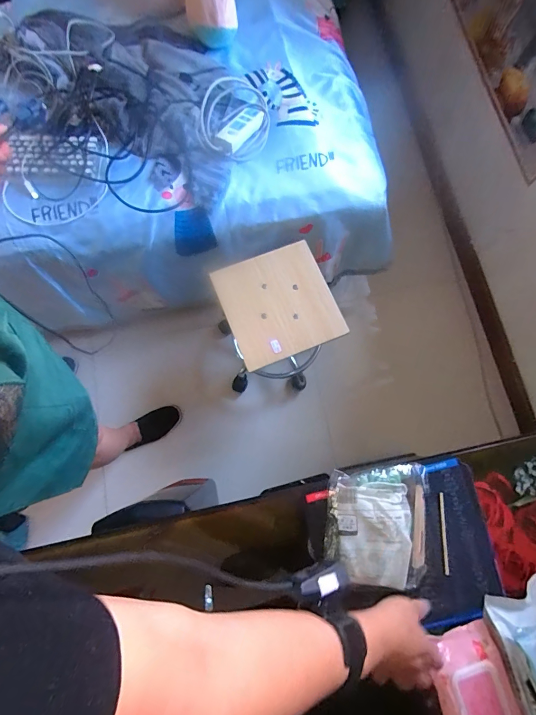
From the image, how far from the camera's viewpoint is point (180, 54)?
2.968 feet

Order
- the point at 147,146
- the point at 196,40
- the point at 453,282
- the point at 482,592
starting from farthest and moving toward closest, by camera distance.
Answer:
the point at 453,282 → the point at 196,40 → the point at 147,146 → the point at 482,592

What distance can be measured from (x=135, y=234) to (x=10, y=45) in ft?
1.783

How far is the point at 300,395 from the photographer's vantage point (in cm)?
125.7

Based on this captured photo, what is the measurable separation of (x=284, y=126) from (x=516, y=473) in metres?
0.977

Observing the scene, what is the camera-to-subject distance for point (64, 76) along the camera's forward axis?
2.860ft

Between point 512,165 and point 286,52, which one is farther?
point 512,165

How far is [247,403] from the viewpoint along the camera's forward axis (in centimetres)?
127.5

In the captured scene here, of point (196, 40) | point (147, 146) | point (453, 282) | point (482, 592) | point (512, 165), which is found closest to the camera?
point (482, 592)

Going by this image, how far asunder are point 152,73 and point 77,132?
0.260 m

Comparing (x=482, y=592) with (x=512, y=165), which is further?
(x=512, y=165)

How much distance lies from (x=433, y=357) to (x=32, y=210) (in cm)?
175.6

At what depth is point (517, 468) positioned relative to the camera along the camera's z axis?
55.5cm

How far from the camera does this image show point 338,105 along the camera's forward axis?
3.210 feet

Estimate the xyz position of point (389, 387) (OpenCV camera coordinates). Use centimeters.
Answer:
(72.9, 18.1, 208.9)

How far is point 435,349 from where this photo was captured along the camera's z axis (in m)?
1.771

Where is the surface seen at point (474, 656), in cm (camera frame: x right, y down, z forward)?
(27.2, 39.3, 45.9)

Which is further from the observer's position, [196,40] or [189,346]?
[189,346]

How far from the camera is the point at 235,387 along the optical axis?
125.0cm

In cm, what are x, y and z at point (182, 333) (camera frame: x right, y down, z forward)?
(-31.7, -8.9, 129.2)

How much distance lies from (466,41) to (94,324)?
1.644 metres

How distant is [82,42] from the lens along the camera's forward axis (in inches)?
34.72

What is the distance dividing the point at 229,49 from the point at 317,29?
0.946ft
